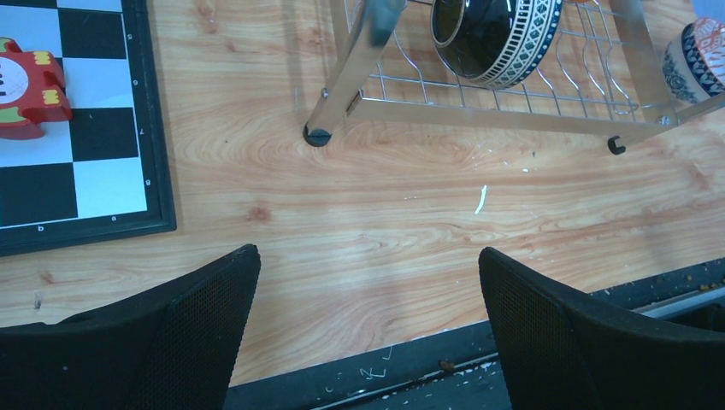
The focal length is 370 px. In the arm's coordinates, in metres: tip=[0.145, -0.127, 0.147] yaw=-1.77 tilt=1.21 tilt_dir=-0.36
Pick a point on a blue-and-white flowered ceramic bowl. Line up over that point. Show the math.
Blue-and-white flowered ceramic bowl: at (492, 33)
Going straight down, the gripper lands at: (297, 284)
Error right in the image ≈ 0.106 m
Error up in the image ≈ 0.174 m
Image right, in the arm's axes = (cos(yaw), sin(yaw)) = (cos(-1.77), sin(-1.77)) = (-0.198, -0.980)
Image up, in the arm's axes = (-sin(yaw), cos(yaw)) = (0.980, -0.198)
Move = error right × image right + error up × image up = 0.106 × (-0.198, -0.980) + 0.174 × (0.980, -0.198) = (0.150, -0.138) m
New position = tip + move = (0.145, -0.127) + (0.150, -0.138) = (0.295, -0.265) m
Length of the move = √(0.150² + (-0.138)²) = 0.204 m
Already lined up (within 0.02 m)? 0.204 ≥ 0.02, so no
